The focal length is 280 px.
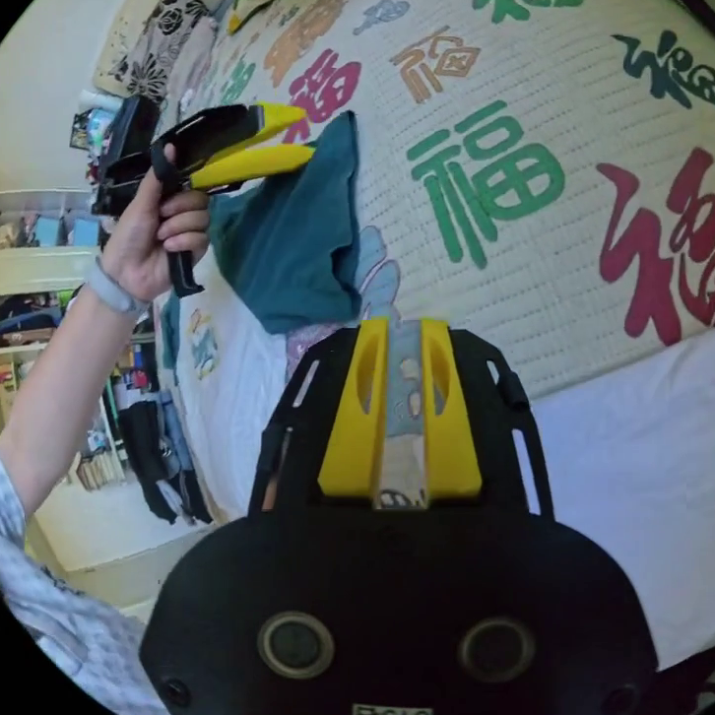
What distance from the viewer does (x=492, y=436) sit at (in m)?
0.067

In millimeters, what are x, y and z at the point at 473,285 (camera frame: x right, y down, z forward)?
(62, -39, 137)

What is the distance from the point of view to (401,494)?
0.192 meters

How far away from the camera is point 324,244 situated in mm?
191

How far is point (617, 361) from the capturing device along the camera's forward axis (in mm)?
95

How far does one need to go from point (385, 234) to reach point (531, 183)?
94mm

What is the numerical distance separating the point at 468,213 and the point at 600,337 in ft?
0.317

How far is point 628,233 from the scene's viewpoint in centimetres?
7.9

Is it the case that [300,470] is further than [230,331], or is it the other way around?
[230,331]

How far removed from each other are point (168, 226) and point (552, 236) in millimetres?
270

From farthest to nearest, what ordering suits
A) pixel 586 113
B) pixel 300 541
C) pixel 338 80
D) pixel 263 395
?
pixel 263 395 → pixel 338 80 → pixel 586 113 → pixel 300 541

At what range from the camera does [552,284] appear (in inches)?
4.33

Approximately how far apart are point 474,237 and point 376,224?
0.222 ft

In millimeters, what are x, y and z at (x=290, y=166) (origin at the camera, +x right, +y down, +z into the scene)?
(-58, -145, 182)

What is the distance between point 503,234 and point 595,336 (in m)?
0.071

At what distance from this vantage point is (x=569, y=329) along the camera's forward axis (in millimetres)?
109

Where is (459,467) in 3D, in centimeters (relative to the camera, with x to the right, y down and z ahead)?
(2.4, 2.8, 6.2)

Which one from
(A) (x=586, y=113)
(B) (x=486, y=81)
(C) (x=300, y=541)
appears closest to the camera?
(C) (x=300, y=541)

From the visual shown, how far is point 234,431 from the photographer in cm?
38.2

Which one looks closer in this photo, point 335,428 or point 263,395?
point 335,428

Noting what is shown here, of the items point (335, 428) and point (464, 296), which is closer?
point (335, 428)

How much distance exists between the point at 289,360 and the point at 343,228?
126 millimetres

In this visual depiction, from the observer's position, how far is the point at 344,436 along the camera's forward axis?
7.4 centimetres
